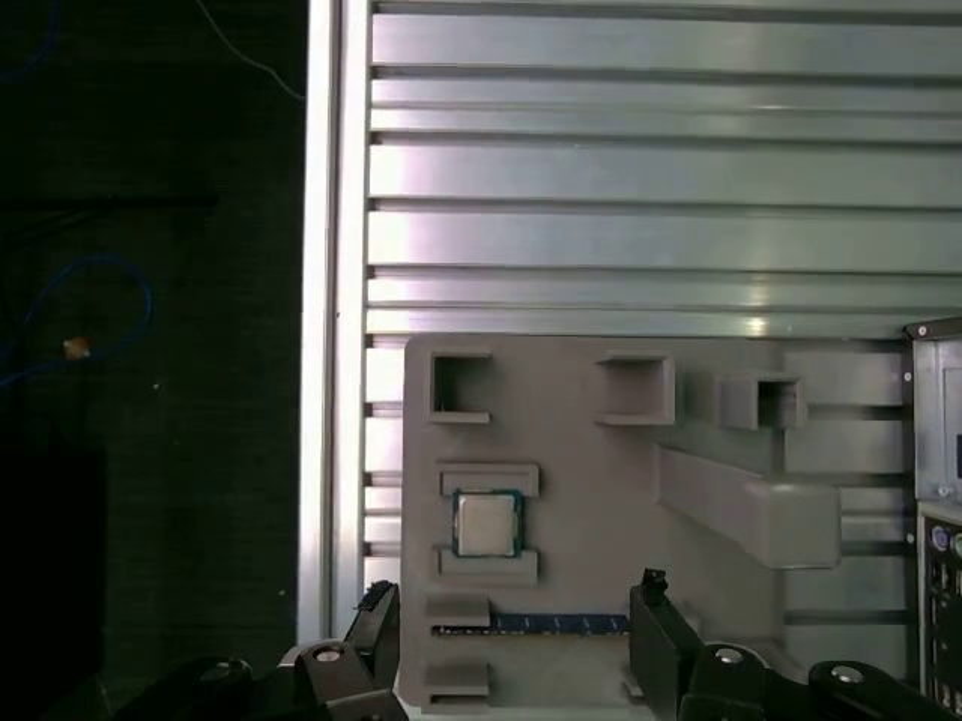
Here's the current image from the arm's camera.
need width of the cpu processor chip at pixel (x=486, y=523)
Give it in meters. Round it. About 0.04 m.
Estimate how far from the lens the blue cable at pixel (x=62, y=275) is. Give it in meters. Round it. About 1.20 m.
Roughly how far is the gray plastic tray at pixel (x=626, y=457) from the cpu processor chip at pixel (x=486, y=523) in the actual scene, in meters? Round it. Estimated: 0.09 m.
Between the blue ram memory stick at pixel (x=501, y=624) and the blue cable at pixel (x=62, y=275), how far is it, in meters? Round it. Looks like 1.28 m.
